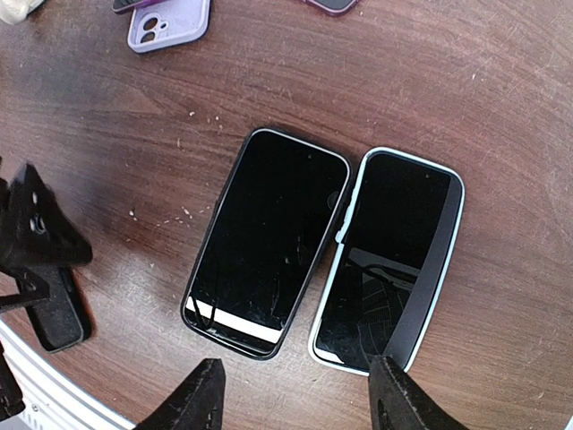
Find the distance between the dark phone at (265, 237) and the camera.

19.5 cm

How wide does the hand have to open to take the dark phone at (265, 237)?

7.3 cm

